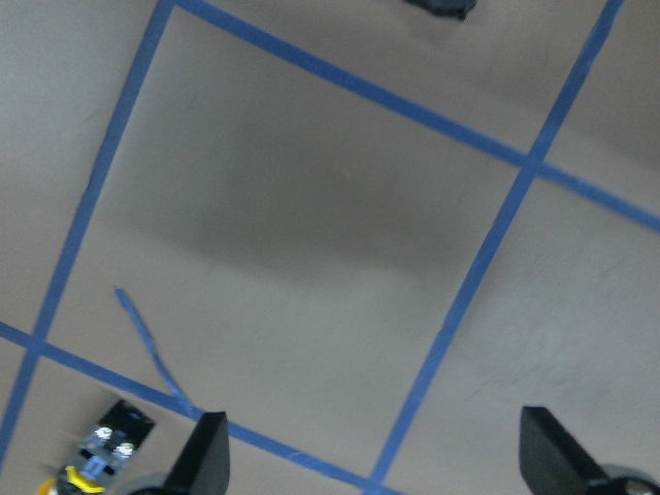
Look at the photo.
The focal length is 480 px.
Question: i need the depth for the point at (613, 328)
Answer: 30.6 centimeters.

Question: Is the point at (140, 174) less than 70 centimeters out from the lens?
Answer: Yes.

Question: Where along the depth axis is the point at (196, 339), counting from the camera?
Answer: 31.0 centimeters.

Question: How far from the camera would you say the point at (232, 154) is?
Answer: 29.4 centimeters.

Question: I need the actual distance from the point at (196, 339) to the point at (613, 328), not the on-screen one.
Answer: 26.8 centimeters.

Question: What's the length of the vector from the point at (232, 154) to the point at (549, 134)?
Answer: 19.3 centimeters.

